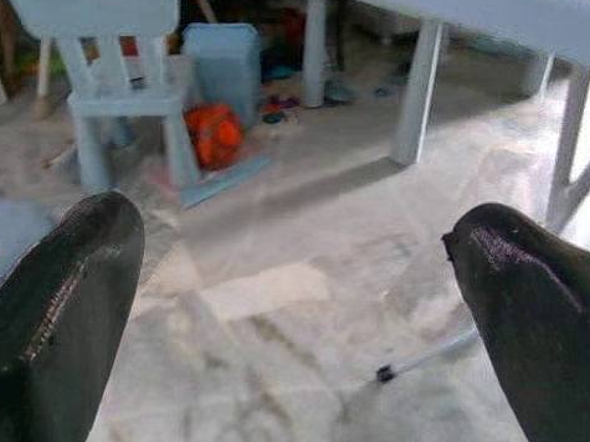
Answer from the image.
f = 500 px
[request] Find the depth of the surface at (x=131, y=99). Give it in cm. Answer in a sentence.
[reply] It's about 118.7 centimeters away.
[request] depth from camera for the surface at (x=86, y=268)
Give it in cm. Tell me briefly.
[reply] Looks like 7.2 centimeters.
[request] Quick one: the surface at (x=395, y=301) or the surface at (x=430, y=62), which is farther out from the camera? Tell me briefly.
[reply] The surface at (x=430, y=62).
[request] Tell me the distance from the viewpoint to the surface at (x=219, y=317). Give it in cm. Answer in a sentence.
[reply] The depth is 105.1 centimeters.
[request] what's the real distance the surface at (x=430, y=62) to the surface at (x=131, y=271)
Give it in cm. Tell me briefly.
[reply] Looks like 132.5 centimeters.
